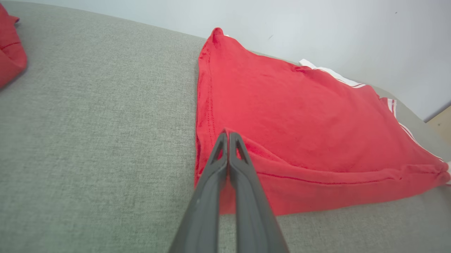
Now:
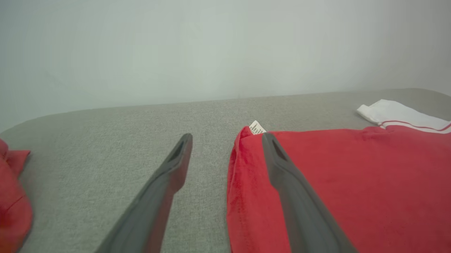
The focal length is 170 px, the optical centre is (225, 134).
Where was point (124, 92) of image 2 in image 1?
[114, 8]
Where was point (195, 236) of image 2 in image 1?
[175, 105]
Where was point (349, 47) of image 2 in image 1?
[334, 33]
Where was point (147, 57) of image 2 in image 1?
out of view
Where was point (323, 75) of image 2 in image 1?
[305, 53]
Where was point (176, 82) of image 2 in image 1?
[171, 13]
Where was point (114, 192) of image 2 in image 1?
[107, 65]
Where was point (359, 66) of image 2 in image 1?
[337, 55]
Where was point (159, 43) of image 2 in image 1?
out of view
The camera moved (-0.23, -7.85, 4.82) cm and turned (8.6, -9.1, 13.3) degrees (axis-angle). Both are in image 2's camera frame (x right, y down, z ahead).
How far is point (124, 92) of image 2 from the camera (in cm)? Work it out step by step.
Same point in image 1: (114, 8)
Lens distortion: too large to triangulate
Depth ≈ 44.6 cm
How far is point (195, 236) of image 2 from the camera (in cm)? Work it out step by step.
Same point in image 1: (175, 105)
Lens distortion: small
Without the rotation = (175, 105) rotated by (-8.6, 9.1, -13.3) degrees = (201, 140)
Disparity in y = 140 − 236 = -96 px
Pixels from centre = 140 − 134 = 6 px
Depth = (focal length × move down − pixels from centre × move ahead) ÷ disparity = (170 × (-7.85) − 6 × 4.82) ÷ (-96) = (-1334.5 − 28.92) ÷ (-96) = -1363.42 ÷ (-96) = 14.2 cm
